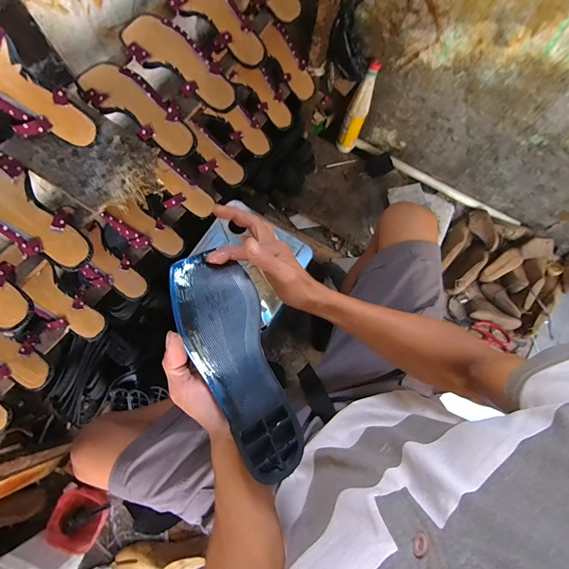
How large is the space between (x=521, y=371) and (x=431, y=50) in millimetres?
769

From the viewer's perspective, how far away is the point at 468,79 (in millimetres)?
752

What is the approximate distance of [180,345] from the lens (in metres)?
0.308

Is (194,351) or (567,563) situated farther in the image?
(194,351)

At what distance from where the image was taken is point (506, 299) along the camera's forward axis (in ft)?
3.106

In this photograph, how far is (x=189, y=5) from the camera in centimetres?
56.8

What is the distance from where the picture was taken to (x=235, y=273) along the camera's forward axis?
1.161ft

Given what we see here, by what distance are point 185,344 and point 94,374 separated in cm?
63.1

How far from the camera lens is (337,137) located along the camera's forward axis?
105.3 cm

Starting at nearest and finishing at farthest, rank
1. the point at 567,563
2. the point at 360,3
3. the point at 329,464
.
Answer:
1. the point at 567,563
2. the point at 329,464
3. the point at 360,3

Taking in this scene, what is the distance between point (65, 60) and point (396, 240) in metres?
0.701

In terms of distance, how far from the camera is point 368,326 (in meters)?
0.396

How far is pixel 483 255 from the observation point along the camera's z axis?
0.979 metres

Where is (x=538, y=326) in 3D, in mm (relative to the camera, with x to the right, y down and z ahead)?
(750, 124, 936)

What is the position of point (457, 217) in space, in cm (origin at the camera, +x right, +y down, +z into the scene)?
(58.2, -22.6, 106.8)

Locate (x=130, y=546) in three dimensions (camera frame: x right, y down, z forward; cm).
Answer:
(-38.9, 66.0, 80.1)

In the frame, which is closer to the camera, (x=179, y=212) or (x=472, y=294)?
(x=179, y=212)

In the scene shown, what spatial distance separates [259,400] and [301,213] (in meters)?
0.801

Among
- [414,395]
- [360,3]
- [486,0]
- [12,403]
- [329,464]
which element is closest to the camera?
[329,464]

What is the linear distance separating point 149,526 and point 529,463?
3.047ft

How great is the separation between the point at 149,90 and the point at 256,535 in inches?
25.67

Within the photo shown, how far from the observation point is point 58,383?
2.600 feet

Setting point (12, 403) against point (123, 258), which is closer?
point (123, 258)
